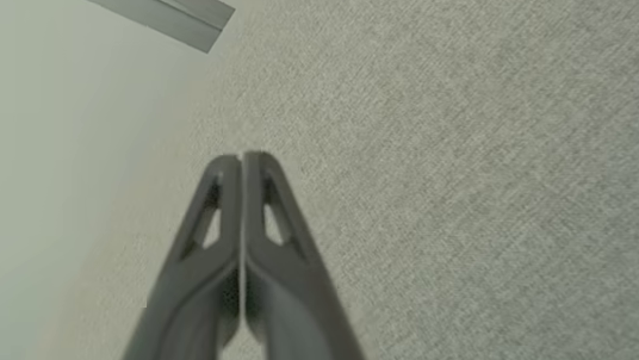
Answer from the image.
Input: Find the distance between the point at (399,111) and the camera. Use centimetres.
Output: ~23.7 centimetres
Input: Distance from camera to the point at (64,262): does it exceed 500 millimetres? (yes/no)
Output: yes
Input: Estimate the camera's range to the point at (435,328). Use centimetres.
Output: ~19.8 centimetres
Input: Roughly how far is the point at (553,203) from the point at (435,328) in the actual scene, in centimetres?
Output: ~5.3 centimetres
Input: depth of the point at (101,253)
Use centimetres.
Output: ~50.5 centimetres
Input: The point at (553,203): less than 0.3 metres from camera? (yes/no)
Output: yes
